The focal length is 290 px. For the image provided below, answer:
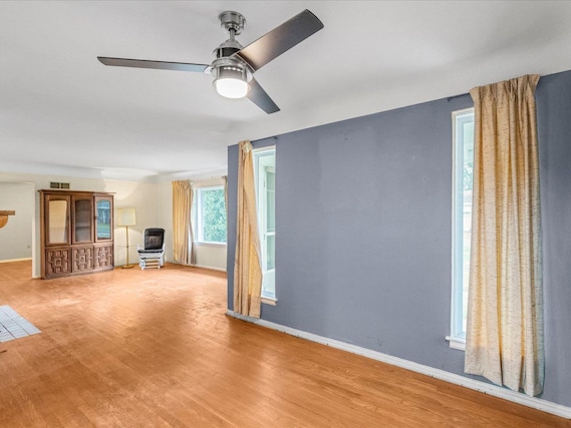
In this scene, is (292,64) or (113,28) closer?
(113,28)

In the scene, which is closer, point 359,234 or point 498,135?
point 498,135

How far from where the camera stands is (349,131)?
274cm

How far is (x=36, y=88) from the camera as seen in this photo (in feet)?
8.43

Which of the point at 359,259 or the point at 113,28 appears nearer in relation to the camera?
the point at 113,28

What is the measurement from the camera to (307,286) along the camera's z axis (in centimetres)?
306

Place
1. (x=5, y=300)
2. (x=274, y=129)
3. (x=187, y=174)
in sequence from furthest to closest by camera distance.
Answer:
(x=187, y=174) > (x=5, y=300) > (x=274, y=129)

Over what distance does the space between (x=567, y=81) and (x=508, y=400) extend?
217cm

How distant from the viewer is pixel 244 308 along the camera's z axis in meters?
3.49

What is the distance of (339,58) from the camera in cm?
204

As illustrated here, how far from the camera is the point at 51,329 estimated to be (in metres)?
3.43

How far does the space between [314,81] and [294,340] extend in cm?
252

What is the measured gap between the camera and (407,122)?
2.40 m

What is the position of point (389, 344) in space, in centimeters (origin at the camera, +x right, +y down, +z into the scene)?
(91, 113, 248)

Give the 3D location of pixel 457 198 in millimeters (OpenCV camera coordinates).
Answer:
(1338, -117, 2189)

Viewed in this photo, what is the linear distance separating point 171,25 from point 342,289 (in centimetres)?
244

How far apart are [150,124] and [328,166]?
2262mm

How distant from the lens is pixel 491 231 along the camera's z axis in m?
1.93

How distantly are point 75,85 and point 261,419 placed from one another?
9.64 ft

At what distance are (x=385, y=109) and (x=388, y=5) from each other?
1.09m

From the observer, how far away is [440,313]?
2228 mm

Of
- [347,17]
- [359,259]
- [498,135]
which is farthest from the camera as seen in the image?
[359,259]

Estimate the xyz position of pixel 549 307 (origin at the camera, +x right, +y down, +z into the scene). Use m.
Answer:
(1.73, 0.61, 1.81)
